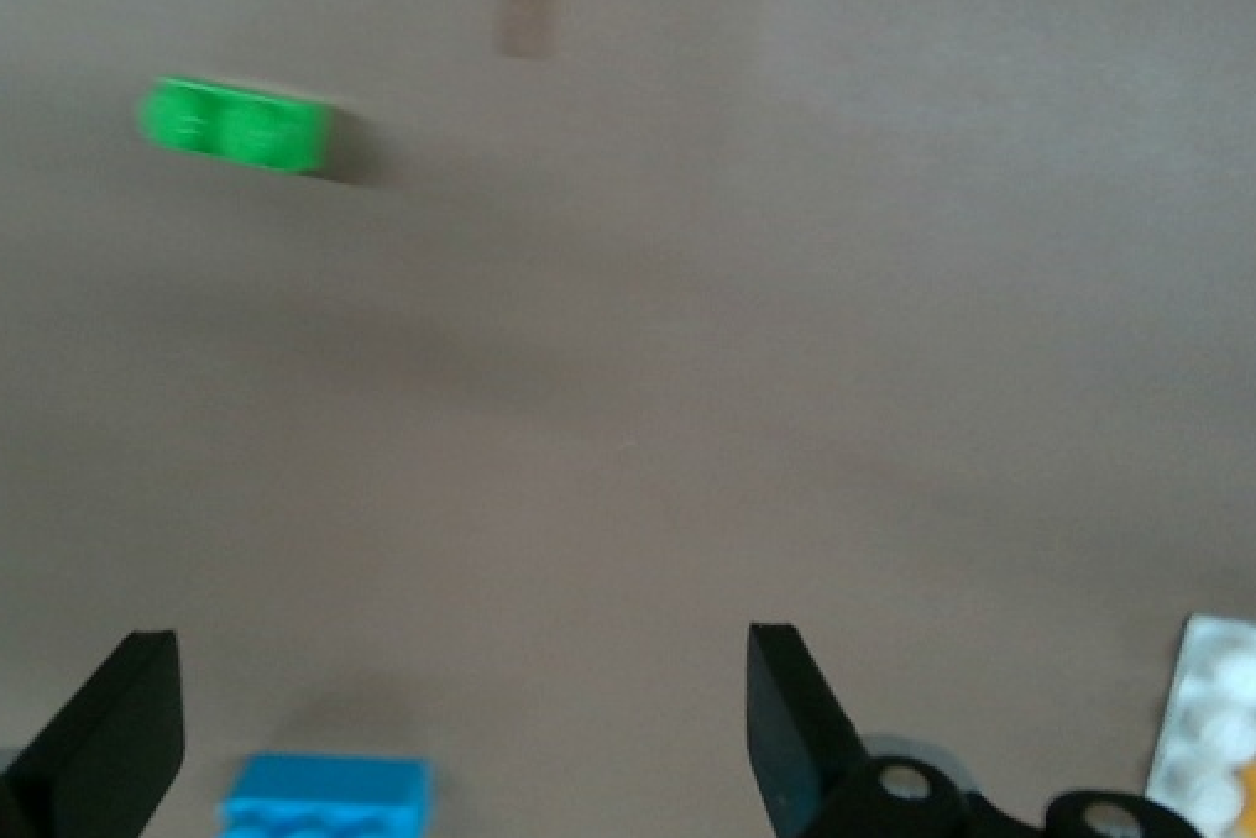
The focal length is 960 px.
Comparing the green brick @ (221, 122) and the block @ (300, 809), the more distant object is the block.
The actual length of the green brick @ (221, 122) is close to three inches.
